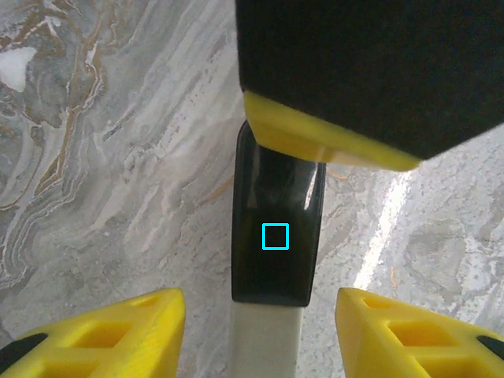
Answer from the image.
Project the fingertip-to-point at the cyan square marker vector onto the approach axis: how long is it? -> 2.4 centimetres.
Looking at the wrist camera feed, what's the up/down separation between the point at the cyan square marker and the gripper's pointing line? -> 0.9 centimetres up.
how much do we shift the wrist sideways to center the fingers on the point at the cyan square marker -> 0.6 centimetres right.
